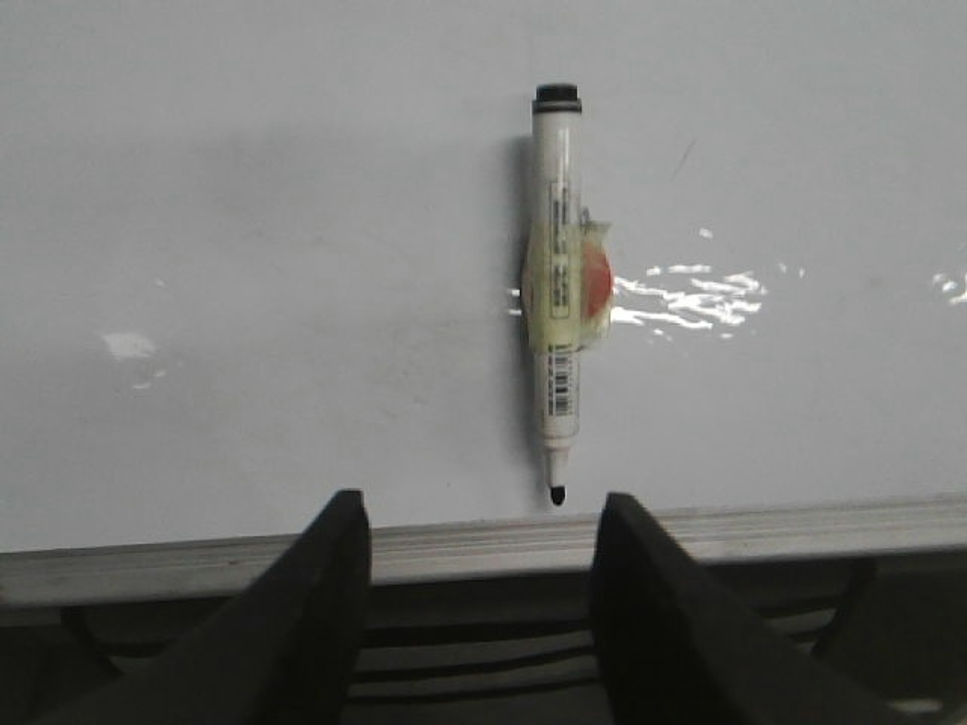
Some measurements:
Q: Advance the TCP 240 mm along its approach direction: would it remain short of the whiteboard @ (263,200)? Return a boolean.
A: False
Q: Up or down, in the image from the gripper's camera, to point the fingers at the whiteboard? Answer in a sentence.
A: Head up to aim at the whiteboard.
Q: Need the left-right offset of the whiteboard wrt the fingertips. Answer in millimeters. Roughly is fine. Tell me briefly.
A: Estimate: 71 mm to the left.
